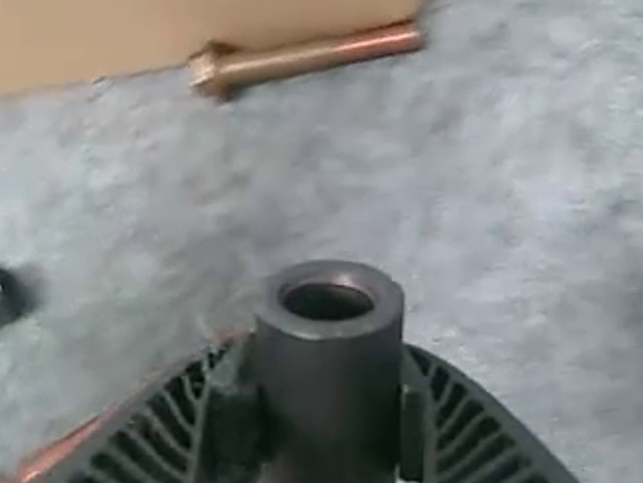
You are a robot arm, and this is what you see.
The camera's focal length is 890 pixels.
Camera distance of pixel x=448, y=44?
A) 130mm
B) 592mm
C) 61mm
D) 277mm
D) 277mm
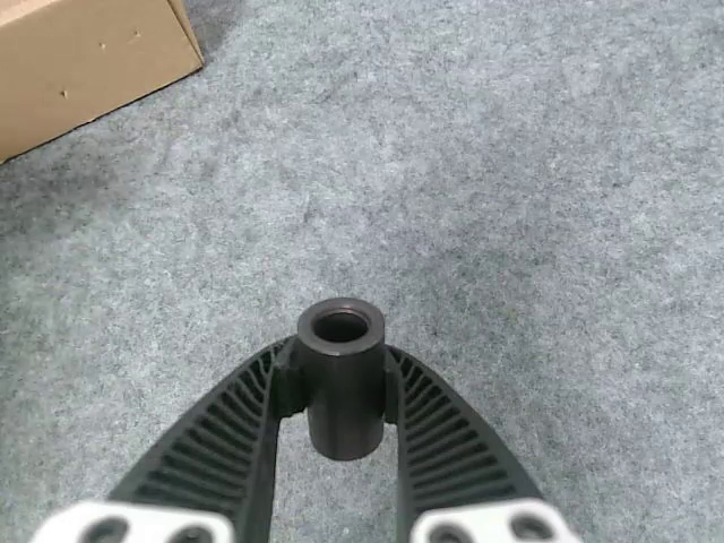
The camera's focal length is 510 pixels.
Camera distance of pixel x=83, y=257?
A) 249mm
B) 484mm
A) 249mm
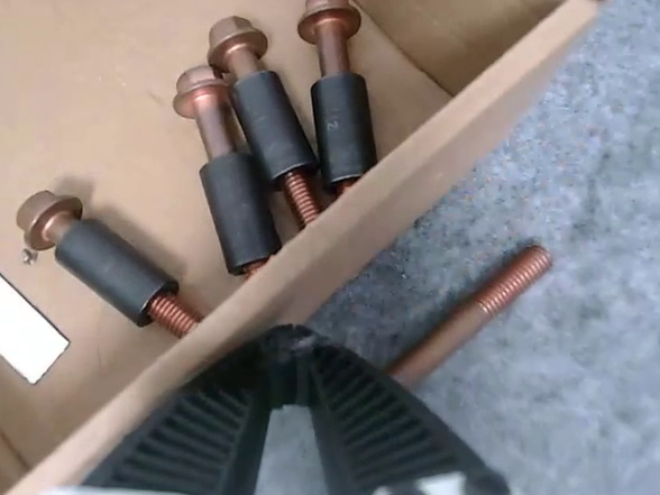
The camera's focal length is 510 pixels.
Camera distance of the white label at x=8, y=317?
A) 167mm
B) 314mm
A) 167mm
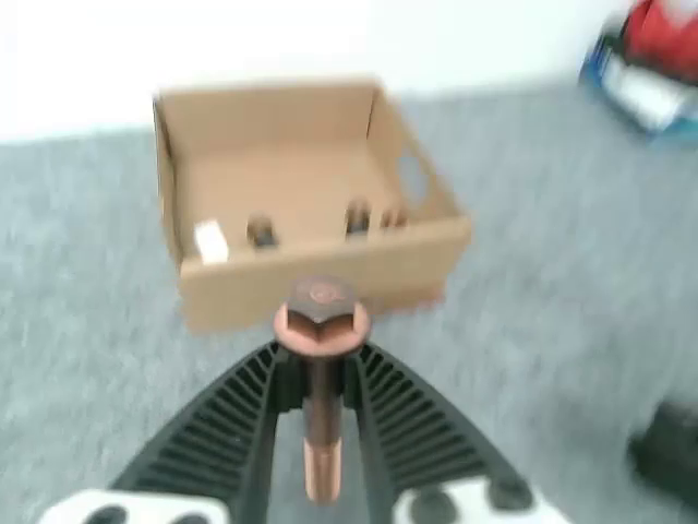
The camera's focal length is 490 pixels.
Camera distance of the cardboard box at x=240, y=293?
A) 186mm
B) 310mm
B) 310mm
